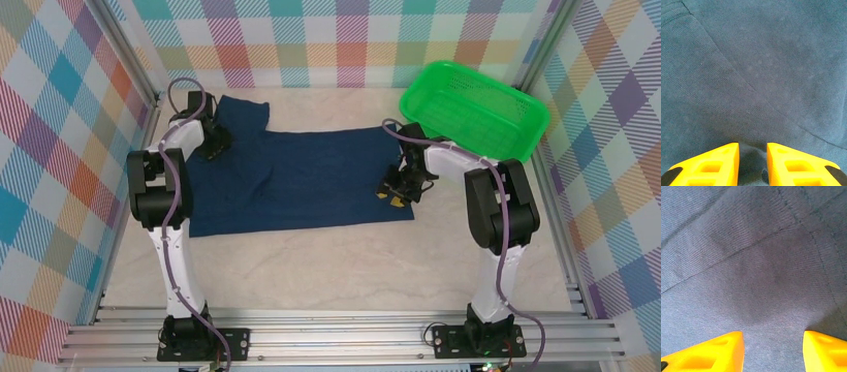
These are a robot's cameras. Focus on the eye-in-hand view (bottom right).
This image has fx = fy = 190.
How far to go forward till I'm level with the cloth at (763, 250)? about 0.7 centimeters
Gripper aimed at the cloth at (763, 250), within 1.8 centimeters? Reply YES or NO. NO
